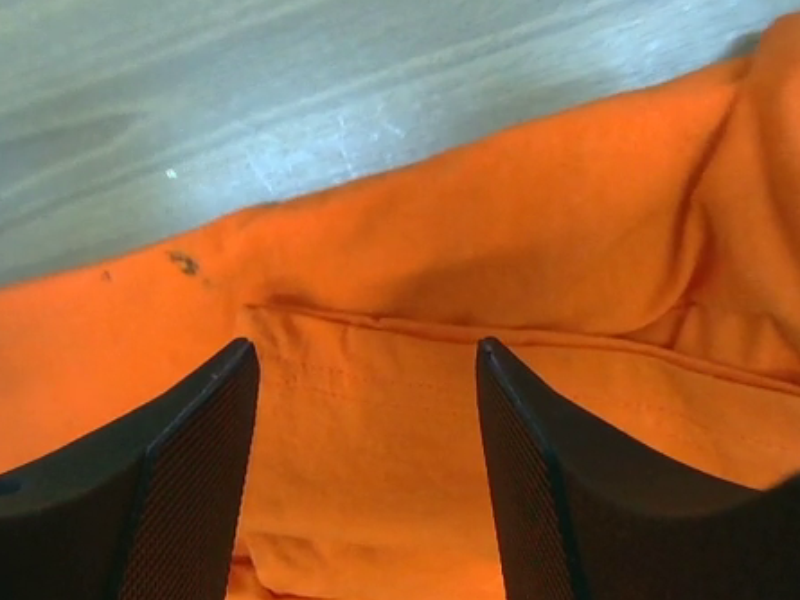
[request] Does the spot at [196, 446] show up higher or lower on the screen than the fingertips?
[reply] Lower.
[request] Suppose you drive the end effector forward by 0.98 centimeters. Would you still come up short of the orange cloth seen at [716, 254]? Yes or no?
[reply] Yes.
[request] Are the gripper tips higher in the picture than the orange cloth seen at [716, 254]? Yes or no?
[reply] No.
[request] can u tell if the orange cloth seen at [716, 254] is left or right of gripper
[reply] right
